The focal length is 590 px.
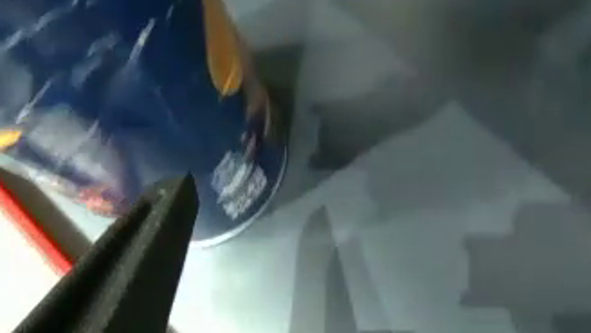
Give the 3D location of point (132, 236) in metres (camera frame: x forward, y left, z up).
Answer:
(0.104, 0.027, -0.012)

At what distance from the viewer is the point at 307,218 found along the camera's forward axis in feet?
0.699

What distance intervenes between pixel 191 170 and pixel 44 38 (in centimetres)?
6.3

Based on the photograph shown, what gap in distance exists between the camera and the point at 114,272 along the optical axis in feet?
0.317

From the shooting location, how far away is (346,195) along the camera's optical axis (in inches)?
8.40

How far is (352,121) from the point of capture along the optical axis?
0.222 meters

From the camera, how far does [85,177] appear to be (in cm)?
14.1

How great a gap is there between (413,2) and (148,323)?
18.0 cm

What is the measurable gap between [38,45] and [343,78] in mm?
145

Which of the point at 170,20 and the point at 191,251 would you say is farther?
the point at 191,251

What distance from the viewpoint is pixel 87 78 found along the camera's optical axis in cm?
10.9

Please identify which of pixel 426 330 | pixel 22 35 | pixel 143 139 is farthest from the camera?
pixel 426 330

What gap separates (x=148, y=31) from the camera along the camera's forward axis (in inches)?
4.32

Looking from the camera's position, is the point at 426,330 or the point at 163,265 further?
the point at 426,330

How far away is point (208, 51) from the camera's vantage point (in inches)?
5.13

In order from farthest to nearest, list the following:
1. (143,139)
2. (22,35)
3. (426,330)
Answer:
1. (426,330)
2. (143,139)
3. (22,35)

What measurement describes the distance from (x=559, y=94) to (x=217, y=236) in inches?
5.35

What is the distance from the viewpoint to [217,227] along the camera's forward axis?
0.198 metres

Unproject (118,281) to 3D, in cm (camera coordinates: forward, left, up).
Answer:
(9.3, 2.6, -1.8)

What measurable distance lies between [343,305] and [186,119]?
3.73 inches

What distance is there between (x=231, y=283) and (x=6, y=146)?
10.5cm

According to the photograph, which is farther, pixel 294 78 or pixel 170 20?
pixel 294 78

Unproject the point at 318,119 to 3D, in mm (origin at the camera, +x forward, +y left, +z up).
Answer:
(225, -9, 17)
